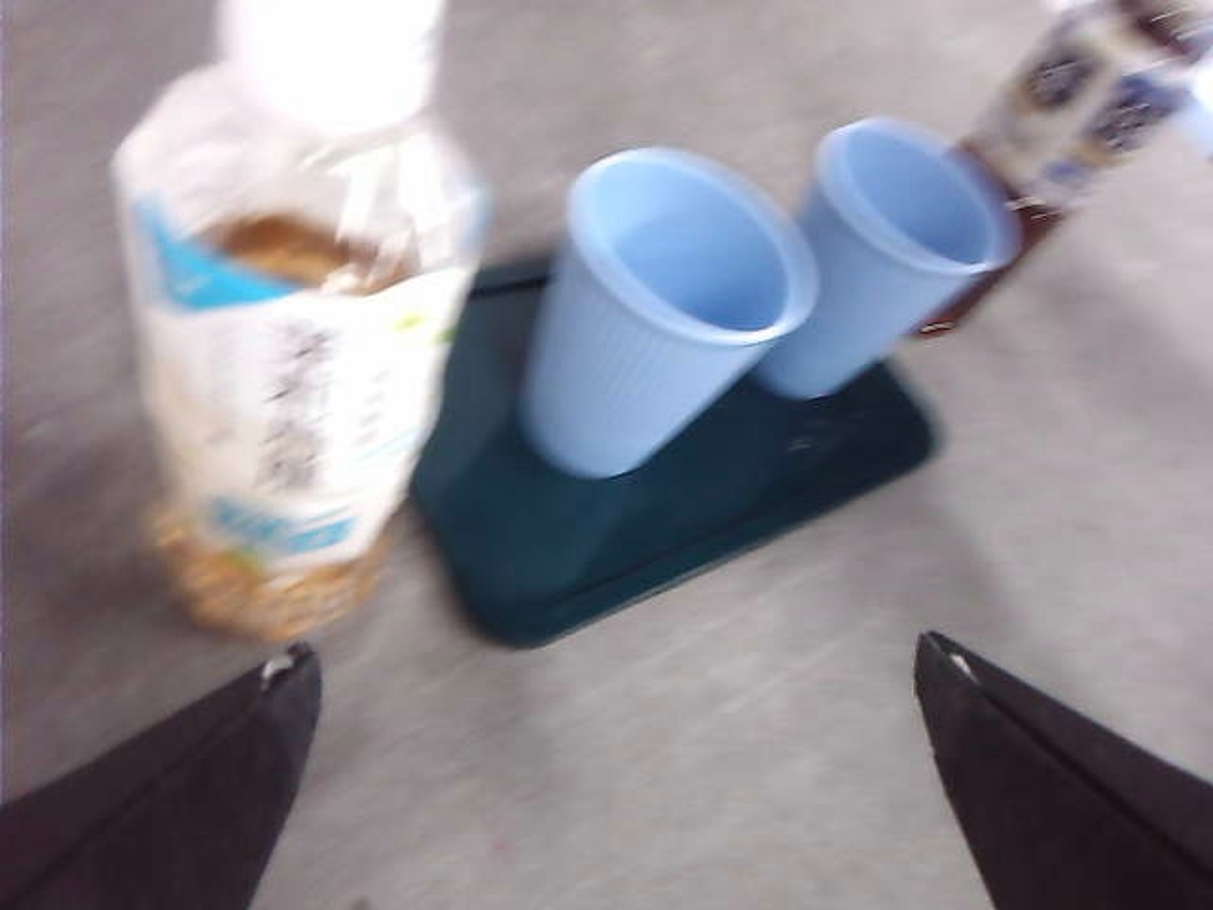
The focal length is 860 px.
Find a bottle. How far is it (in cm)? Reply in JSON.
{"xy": [1109, 74], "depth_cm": 36.1}
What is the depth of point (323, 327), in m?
0.153
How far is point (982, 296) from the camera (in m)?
0.470
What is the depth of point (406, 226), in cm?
15.5
